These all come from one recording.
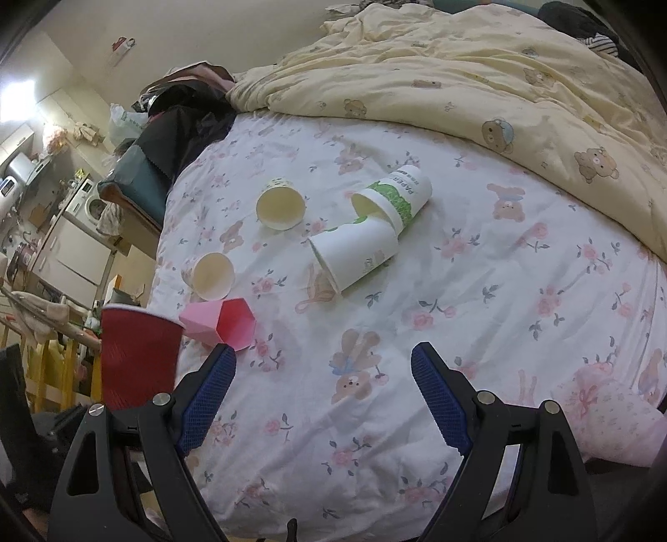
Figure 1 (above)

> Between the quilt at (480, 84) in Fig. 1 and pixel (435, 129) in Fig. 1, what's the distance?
About 15.9 cm.
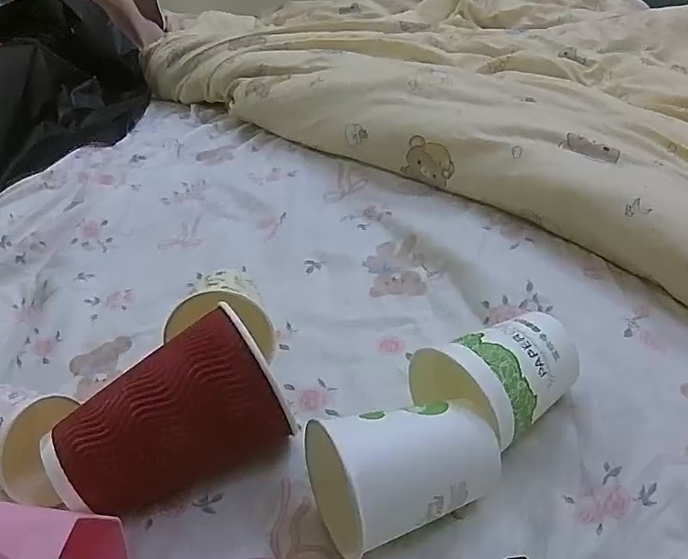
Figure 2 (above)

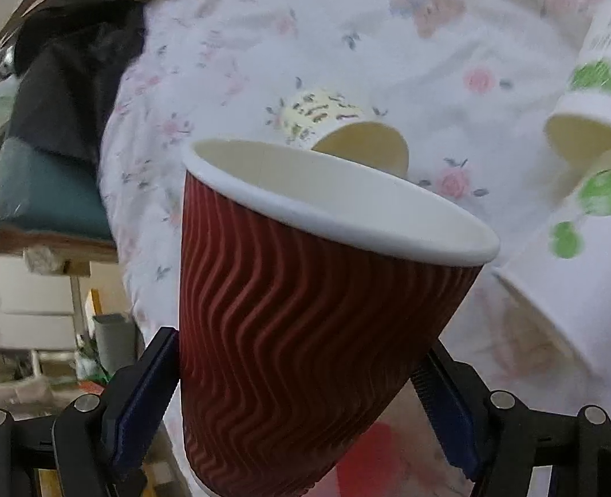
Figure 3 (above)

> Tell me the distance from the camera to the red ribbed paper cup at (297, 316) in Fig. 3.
About 6.7 cm.
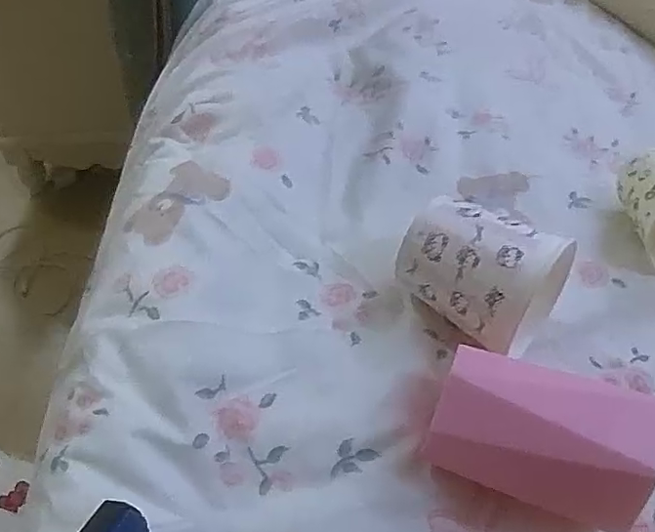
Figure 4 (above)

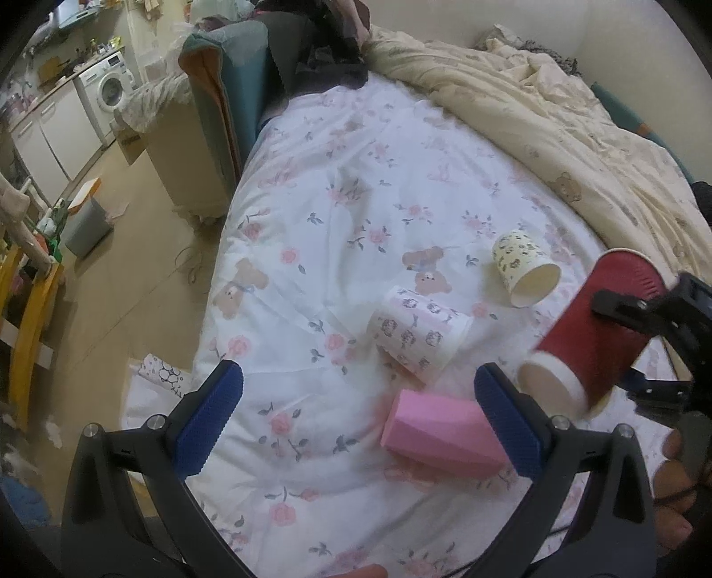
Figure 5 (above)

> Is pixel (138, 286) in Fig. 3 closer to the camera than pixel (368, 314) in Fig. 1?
Nope.
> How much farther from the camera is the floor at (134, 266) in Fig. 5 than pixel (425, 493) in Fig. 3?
62.6 cm.
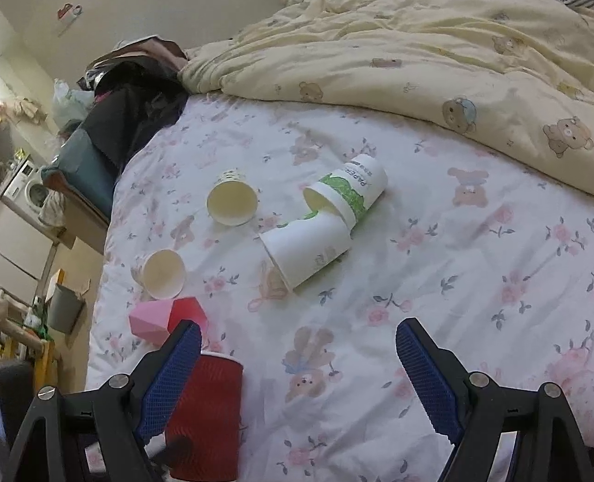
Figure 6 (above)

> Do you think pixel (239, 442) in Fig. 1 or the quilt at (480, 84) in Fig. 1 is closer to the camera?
Pixel (239, 442) in Fig. 1.
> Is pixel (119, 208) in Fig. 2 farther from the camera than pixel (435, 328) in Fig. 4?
Yep.
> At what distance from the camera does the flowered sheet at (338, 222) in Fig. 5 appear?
About 31.1 cm.
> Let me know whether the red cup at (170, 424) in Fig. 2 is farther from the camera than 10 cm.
Yep.
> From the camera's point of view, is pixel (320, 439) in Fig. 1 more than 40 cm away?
Nope.
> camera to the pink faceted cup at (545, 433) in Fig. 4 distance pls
About 21.5 cm.
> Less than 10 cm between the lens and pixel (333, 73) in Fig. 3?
Nope.
